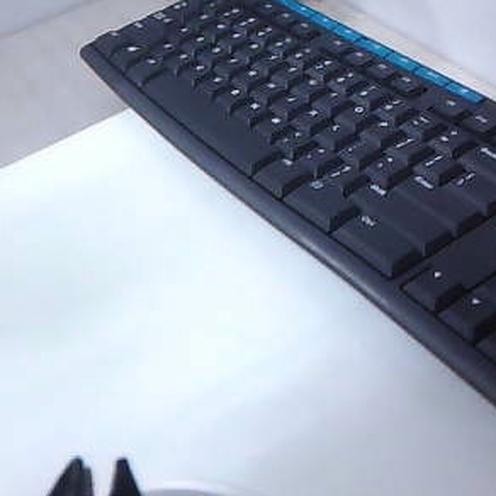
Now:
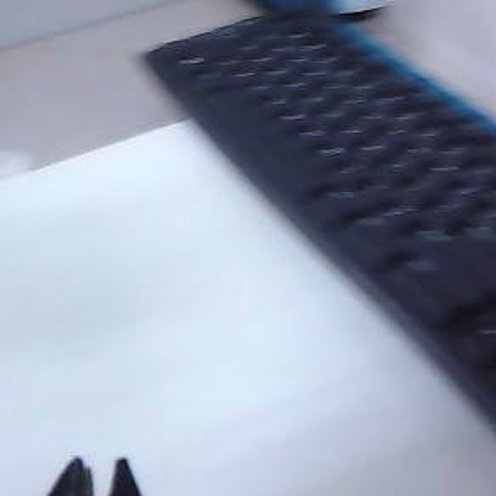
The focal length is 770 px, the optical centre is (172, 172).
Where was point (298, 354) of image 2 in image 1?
[258, 322]
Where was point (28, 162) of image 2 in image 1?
out of view
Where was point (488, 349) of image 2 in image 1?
[434, 292]
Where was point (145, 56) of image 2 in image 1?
[86, 49]
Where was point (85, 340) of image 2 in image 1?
[51, 336]
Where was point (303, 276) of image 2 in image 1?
[256, 246]
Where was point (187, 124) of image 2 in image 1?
[132, 112]
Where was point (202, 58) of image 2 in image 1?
[143, 44]
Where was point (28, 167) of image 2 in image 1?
out of view
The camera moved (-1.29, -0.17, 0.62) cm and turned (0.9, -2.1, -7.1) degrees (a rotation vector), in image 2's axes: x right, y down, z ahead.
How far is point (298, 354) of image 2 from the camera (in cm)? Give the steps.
Same point in image 1: (258, 322)
Lens distortion: small
Corrected for the turn = (258, 322) rotated by (-0.9, 2.1, 7.1) degrees = (267, 347)
Disparity in x = 267 - 298 = -31 px
Pixels from centre = 267 - 172 = 95 px
Depth = (focal length * move right - pixels from centre * move ahead) / disparity = (770 * (-1.29) - 95 * 0.62) / (-31) = (-993.3 - 58.9) / (-31) = -1052.2 / (-31) = 33.9 cm
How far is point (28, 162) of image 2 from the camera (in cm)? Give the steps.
Same point in image 1: out of view, so can't triangulate
Depth by eye ~ 55.7 cm
